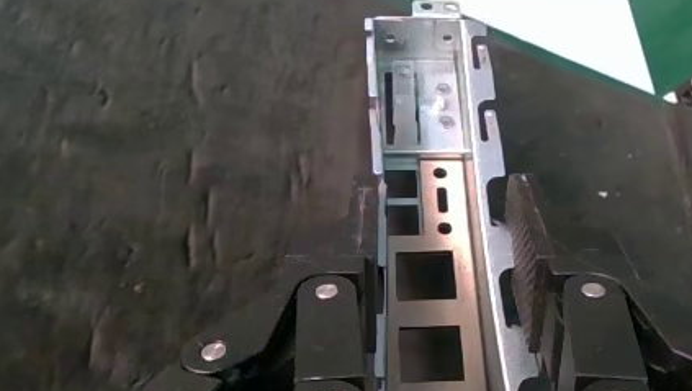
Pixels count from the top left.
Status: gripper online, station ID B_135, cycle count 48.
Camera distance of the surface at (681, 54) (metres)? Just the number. 2.114
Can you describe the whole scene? A long, narrow silver metal part with square cutouts, slots and round holes lies on a dark, worn surface. Two black gripper jaws are positioned on either side of its lower part. A green and white area is visible in the top right corner.
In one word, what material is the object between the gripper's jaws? Metal
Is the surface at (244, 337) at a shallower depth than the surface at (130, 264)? Yes.
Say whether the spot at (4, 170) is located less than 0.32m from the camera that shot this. Yes.
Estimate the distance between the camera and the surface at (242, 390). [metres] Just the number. 0.104
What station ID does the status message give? The station ID is B_135.
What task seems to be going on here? Gripping a metal part
